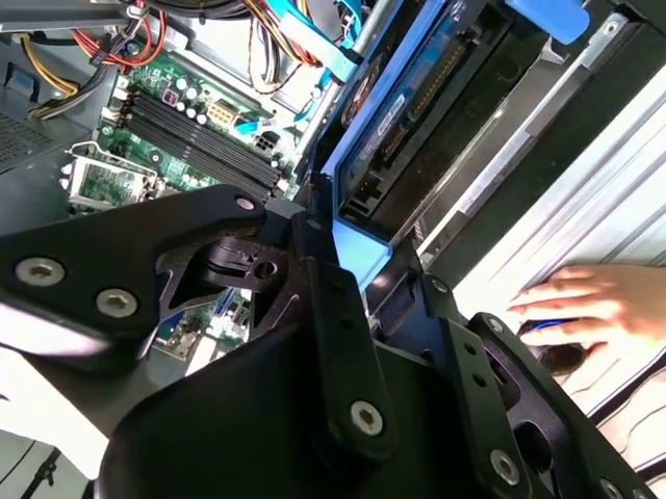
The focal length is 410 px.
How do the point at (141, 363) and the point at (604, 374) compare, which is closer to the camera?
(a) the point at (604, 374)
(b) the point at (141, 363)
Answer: b
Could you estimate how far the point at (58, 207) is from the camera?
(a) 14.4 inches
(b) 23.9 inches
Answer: a
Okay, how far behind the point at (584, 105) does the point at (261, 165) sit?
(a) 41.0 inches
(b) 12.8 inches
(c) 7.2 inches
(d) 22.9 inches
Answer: c
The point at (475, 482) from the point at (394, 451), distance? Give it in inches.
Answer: 0.5 inches
